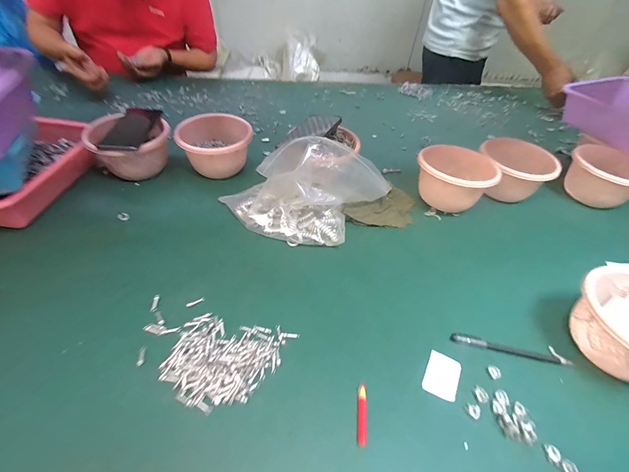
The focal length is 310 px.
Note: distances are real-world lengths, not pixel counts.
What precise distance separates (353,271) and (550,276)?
325 mm

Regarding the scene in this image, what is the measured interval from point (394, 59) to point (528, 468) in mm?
2044

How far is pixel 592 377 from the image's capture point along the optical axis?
16.01 inches

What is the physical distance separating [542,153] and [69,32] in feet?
4.608

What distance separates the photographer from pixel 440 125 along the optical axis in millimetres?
910

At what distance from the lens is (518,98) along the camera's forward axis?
106.8 centimetres

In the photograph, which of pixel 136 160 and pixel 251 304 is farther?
pixel 136 160

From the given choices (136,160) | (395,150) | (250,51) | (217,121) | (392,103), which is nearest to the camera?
(136,160)

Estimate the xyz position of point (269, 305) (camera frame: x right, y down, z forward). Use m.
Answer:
(-0.075, 0.115, 0.515)

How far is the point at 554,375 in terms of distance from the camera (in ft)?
1.337

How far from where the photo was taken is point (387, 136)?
2.759 feet

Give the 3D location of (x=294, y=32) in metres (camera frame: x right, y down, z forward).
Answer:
(-0.112, -1.119, 1.721)

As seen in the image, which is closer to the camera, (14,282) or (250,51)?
(14,282)

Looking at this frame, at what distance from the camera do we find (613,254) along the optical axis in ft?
1.911

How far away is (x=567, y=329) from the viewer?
448mm

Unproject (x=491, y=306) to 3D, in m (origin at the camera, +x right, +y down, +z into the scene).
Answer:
(0.266, 0.107, 0.470)

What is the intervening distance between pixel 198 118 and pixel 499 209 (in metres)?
0.644

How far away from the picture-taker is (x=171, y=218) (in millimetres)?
566

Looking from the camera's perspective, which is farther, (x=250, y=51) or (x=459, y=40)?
(x=250, y=51)

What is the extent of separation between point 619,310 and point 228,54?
1.869 metres

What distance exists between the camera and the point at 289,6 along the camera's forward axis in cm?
166.6

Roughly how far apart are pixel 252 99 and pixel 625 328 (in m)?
0.957

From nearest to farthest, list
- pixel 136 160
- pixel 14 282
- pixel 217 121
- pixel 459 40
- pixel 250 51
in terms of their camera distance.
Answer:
pixel 14 282, pixel 136 160, pixel 217 121, pixel 459 40, pixel 250 51
